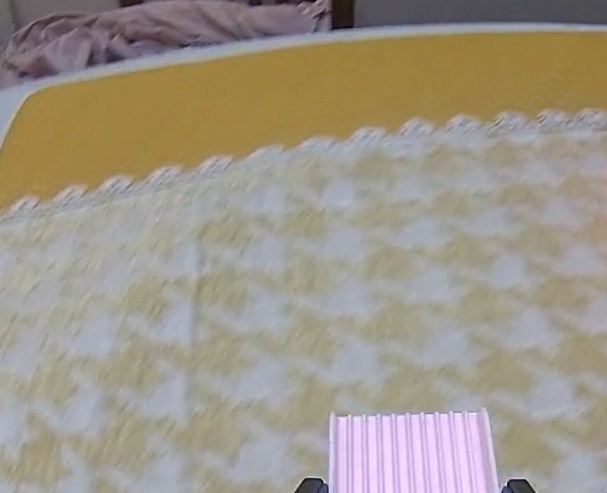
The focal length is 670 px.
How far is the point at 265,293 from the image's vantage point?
36.5cm

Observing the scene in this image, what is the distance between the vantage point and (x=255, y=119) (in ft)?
1.644

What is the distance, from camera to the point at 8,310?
37.3 cm

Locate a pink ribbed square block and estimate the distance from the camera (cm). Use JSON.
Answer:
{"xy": [413, 488], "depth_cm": 14.8}

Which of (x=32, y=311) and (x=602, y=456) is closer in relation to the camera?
(x=602, y=456)

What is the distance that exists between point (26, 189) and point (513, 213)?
1.120ft

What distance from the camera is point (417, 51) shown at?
573 mm

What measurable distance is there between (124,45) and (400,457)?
0.955m

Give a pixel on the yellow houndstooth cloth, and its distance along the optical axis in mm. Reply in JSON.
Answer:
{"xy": [242, 321], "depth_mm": 352}

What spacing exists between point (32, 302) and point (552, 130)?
37.3 centimetres

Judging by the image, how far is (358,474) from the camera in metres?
0.153

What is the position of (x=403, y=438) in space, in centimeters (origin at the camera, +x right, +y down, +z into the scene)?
(2.4, 4.7, 16.0)

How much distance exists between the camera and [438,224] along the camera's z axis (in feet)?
1.309

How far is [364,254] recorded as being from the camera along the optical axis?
38.3cm

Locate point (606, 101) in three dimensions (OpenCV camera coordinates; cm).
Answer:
(24.1, -12.5, 50.2)

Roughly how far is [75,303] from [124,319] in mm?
36

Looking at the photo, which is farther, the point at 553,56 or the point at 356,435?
the point at 553,56

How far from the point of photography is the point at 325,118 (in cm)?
49.6

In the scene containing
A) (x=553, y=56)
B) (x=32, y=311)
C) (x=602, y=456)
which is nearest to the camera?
(x=602, y=456)
